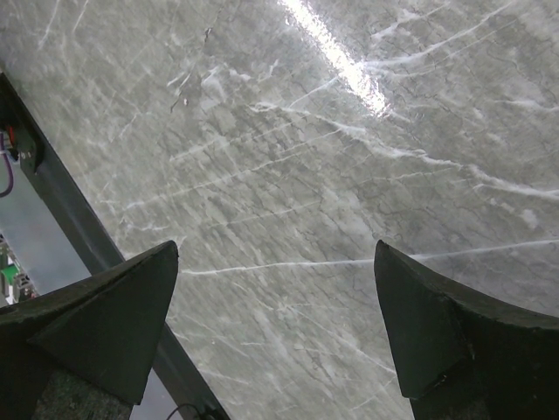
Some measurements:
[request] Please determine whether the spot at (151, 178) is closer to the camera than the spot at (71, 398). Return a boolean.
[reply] false
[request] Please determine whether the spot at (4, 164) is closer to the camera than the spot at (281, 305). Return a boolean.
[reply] false
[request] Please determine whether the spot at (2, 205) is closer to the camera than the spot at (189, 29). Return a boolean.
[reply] false
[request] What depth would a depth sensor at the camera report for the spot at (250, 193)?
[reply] 252 millimetres
